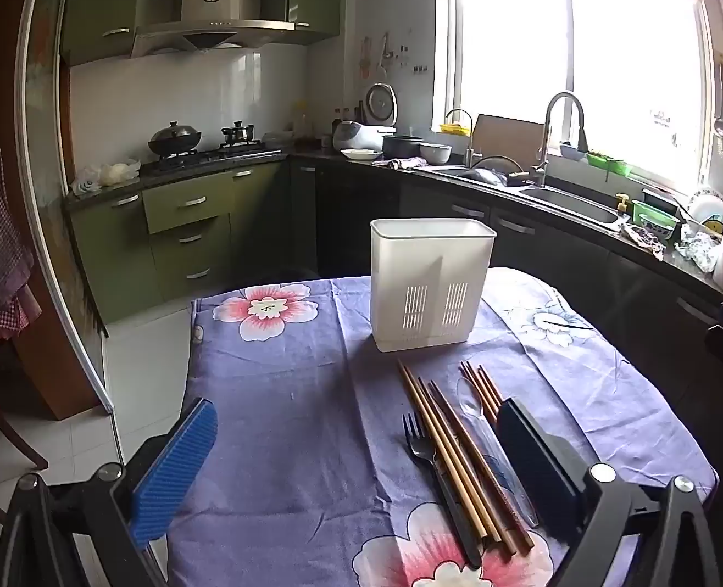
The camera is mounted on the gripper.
> From the camera, how far is the spot at pixel column 482, row 233 in feet? Leave out the unit.
1.3
> From the camera, how far is the spot at pixel column 222, row 112 in feet? Leave out the unit.
6.3
> From the camera, how far is the spot at pixel column 96, row 165 in feet? Leave out the unit.
4.9
